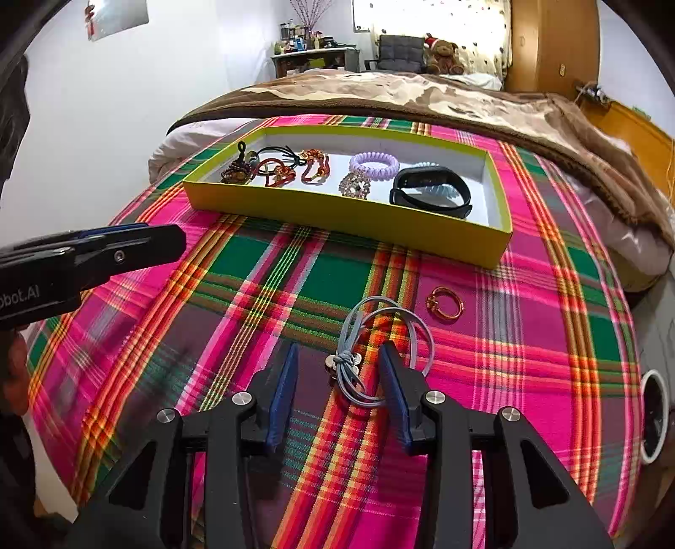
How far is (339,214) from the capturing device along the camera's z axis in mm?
171

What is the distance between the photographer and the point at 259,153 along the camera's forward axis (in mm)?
293

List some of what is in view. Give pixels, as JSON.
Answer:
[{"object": "copper ring", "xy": [443, 303]}]

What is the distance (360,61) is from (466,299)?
2620 mm

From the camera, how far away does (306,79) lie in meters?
0.95

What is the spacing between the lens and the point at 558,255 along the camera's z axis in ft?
0.52

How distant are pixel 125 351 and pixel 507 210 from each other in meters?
0.28

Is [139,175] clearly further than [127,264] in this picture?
Yes

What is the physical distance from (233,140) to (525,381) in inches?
18.55

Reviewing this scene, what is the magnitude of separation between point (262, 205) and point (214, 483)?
0.610 feet

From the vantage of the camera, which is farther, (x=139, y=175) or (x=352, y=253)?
(x=139, y=175)

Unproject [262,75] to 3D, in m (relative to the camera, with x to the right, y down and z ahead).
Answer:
(-0.651, -1.841, 1.687)

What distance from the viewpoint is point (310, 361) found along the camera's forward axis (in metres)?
0.13

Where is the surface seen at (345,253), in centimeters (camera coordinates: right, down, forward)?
(0.6, -2.0, 17.3)

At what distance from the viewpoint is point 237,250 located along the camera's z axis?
183mm

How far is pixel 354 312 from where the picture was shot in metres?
0.14

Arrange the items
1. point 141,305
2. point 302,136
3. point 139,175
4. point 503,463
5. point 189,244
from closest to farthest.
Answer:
point 503,463
point 141,305
point 189,244
point 302,136
point 139,175

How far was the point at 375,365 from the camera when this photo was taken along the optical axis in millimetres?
124
